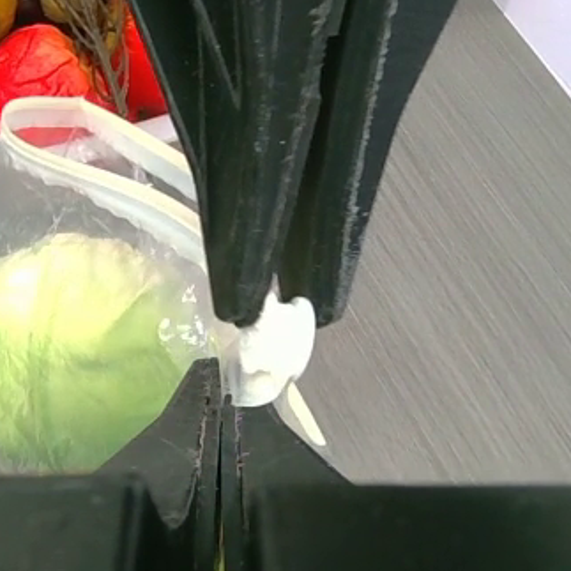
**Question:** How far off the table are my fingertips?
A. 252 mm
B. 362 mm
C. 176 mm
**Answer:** A.

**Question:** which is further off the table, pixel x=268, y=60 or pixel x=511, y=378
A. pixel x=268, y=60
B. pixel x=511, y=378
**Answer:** A.

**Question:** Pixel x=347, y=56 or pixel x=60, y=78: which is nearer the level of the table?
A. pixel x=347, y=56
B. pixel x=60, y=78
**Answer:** B.

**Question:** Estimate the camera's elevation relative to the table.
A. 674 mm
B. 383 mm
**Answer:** B.

